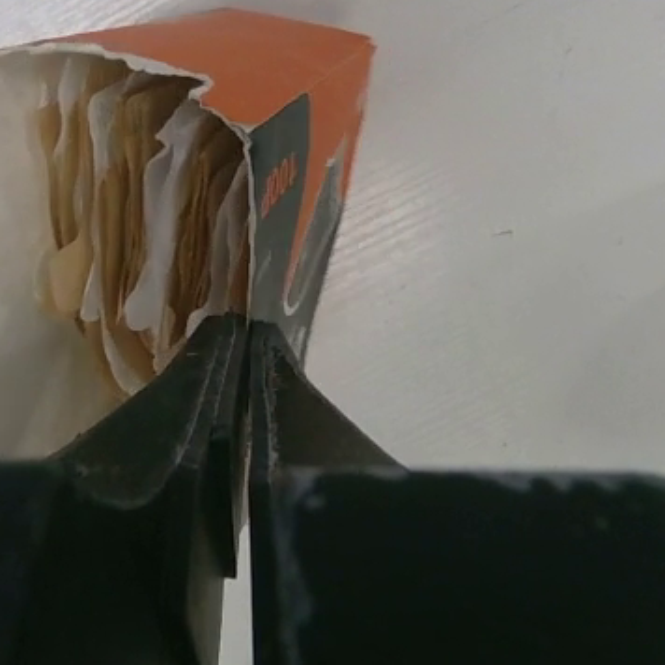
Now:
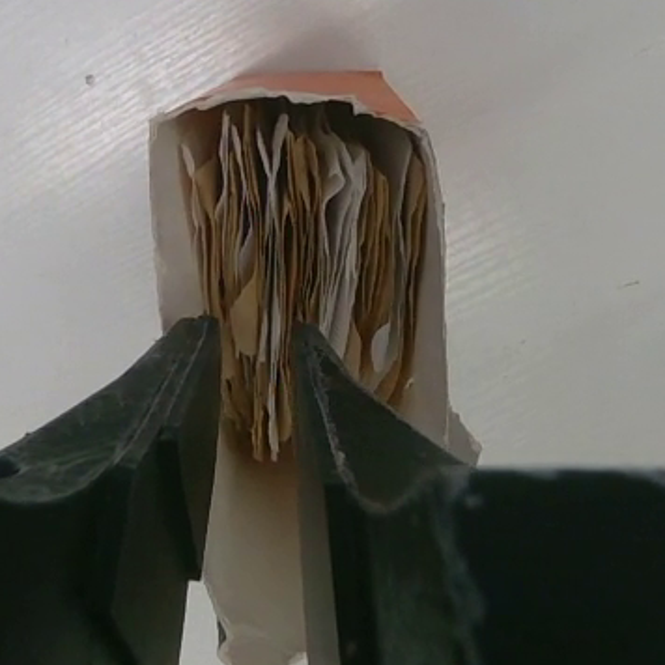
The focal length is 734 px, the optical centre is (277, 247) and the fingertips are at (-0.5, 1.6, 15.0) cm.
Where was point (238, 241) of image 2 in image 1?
[75, 189]
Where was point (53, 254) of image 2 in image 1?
out of view
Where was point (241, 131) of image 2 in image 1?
[81, 82]
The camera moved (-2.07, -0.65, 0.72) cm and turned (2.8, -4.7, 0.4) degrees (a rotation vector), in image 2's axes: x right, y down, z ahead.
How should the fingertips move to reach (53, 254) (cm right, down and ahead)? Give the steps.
Match in image 1: out of view, so can't triangulate
Depth by eye ≈ 28.5 cm
Right of the camera = (x - centre x) × depth / focal length = (53 - 277) × 28.5 / 734 = -8.7 cm
Down from the camera = (y - centre y) × depth / focal length = (254 - 247) × 28.5 / 734 = 0.3 cm
Offset = (right, down, depth) - fingertips = (-8.7, 0.3, 28.5) - (-0.5, 1.6, 15.0) = (-8.2, -1.3, 13.5) cm
Is that point where the fingertips would close? no
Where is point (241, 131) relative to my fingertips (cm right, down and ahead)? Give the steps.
Match in image 1: (81, 82)
Lens distortion: small
Without the rotation = (81, 82) rotated by (-2.8, 4.7, -0.4) degrees = (145, 123)
Shift in x = 145 - 241 = -96 px
Pixels from centre = 145 - 277 = -132 px
Depth = (focal length × move right - pixels from centre × move ahead) / shift = (734 × (-2.07) - (-132) × 0.72) / (-96) = (-1519.38 - (-95.04)) / (-96) = -1424.34 / (-96) = 14.8 cm
Right of the camera = (x - centre x) × depth / focal length = (241 - 277) × 14.8 / 734 = -0.7 cm
Down from the camera = (y - centre y) × depth / focal length = (131 - 247) × 14.8 / 734 = -2.3 cm
Offset = (right, down, depth) - fingertips = (-0.7, -2.3, 14.8) - (-0.5, 1.6, 15.0) = (-0.2, -3.9, -0.2) cm
Is that point where the fingertips would close? no
